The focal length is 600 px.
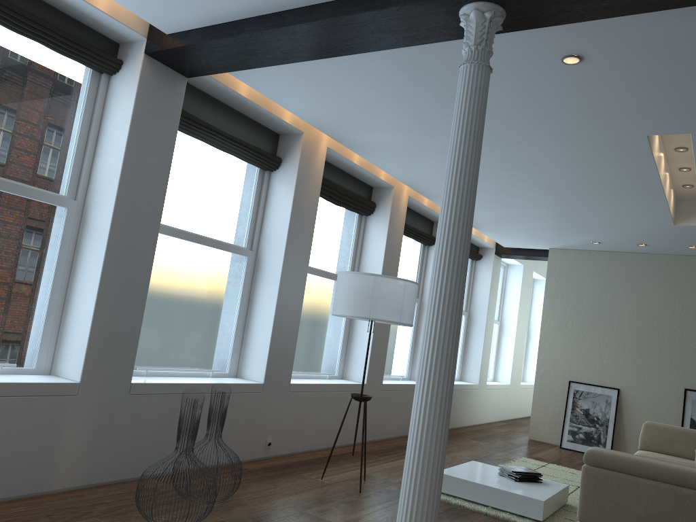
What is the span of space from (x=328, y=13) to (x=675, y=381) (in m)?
7.52

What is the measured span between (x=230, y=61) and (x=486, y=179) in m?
3.21

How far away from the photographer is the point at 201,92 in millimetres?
4909

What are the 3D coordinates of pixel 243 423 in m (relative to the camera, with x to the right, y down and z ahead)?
(-0.89, 1.39, 5.17)

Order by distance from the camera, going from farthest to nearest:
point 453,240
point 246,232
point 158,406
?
point 246,232 → point 158,406 → point 453,240

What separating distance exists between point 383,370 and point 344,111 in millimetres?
3455

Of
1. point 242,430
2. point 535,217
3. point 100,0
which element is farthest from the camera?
point 535,217

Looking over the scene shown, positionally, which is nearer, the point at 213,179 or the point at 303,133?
the point at 213,179

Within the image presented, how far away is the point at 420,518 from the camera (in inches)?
104

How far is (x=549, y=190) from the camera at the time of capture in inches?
249

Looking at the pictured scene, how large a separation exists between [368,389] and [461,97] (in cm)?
465

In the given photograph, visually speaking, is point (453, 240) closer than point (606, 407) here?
Yes

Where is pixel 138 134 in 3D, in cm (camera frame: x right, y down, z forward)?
(-142, -85, 408)

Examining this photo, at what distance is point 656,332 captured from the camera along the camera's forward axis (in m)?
8.58

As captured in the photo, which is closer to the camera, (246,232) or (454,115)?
(454,115)

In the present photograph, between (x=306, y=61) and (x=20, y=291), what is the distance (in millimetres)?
2377

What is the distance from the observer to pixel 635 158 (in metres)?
5.00

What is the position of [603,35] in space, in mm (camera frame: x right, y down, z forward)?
(1362, -1203, 3217)

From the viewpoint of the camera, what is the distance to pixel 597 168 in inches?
213

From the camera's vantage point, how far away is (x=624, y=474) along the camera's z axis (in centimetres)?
396

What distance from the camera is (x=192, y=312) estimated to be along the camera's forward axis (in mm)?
5044

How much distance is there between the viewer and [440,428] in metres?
2.69

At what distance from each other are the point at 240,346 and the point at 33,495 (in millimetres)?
2214
